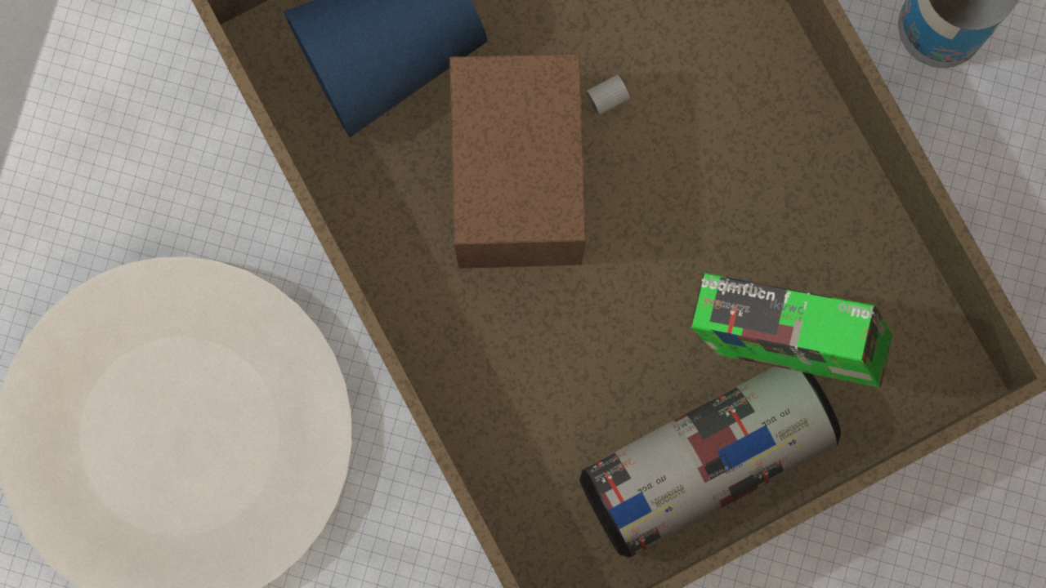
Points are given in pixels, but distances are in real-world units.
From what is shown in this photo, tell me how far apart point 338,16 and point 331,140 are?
8.8 centimetres

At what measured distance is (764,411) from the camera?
1.189 m

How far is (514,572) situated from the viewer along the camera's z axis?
123.0cm

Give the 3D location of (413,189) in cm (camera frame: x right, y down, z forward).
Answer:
(-6.0, -5.8, 125.7)

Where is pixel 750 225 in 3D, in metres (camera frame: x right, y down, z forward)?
(0.125, -0.038, 1.255)

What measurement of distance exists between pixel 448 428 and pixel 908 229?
276mm

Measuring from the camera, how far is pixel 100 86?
126.7 centimetres

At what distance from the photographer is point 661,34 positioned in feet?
4.162

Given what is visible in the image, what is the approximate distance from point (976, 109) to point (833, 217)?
102mm

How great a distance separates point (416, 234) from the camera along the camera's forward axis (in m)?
1.254

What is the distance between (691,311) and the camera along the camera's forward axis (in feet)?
4.096

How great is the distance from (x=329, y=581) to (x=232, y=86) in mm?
279

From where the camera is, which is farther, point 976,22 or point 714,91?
point 714,91

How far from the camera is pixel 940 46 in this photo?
122.8 centimetres

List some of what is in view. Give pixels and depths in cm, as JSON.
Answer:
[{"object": "plate", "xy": [173, 429], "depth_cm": 123.8}, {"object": "cup", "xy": [381, 49], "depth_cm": 119.6}]

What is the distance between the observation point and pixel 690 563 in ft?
4.037

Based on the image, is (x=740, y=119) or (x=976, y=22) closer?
(x=976, y=22)
